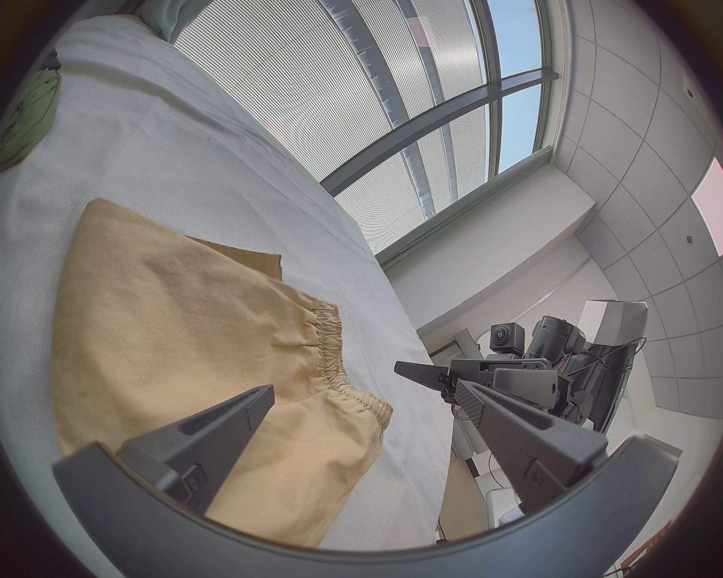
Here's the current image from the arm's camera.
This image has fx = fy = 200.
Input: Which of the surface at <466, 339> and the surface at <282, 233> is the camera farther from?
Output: the surface at <466, 339>
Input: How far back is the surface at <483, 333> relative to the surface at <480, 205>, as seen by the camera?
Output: 0.40 meters
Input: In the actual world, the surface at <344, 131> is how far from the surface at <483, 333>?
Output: 2.56 meters
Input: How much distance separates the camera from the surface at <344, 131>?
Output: 1.03 meters
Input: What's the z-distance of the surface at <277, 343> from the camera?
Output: 0.16 meters
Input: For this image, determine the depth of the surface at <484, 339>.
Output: 2.18 meters
